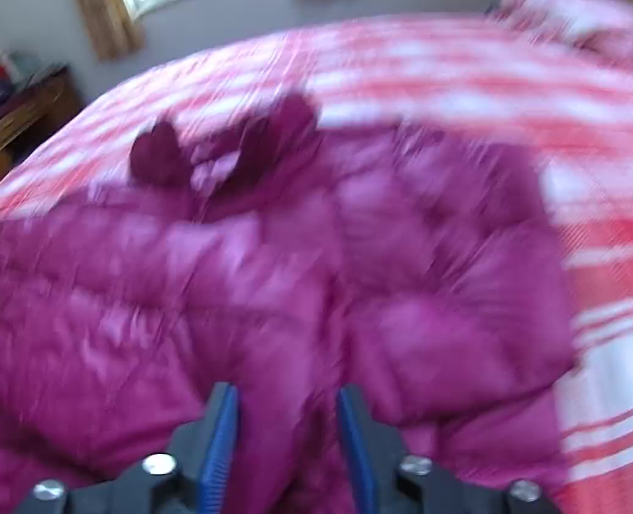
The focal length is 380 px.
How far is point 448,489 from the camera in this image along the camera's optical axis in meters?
0.063

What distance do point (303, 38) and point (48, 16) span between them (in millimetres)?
2180

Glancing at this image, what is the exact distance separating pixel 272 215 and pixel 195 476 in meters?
0.191

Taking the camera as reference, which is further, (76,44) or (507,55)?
(76,44)

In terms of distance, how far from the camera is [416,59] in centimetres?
57.3

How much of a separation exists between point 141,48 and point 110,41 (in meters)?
0.217

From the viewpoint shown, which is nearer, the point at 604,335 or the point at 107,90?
the point at 604,335

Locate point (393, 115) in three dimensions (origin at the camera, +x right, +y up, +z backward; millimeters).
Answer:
(85, 155, -384)

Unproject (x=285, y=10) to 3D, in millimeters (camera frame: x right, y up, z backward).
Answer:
(-138, 1403, -1785)

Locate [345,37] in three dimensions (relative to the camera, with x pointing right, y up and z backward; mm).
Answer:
(87, 578, -866)

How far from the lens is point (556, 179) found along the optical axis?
259 mm

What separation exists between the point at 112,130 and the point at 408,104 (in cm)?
59.0

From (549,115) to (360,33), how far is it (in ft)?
2.366

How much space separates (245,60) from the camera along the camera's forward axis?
863mm

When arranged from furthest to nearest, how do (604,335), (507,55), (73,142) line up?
1. (73,142)
2. (507,55)
3. (604,335)

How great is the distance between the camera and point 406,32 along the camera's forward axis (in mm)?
823

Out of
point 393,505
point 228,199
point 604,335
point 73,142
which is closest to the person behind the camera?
point 393,505

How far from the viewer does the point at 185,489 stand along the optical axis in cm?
6.5

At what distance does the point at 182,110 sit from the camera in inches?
23.69

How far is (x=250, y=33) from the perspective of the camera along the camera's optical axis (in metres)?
1.896

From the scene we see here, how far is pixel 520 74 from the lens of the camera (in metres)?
0.462

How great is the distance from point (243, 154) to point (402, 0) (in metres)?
1.963

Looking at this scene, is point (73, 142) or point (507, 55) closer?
point (507, 55)
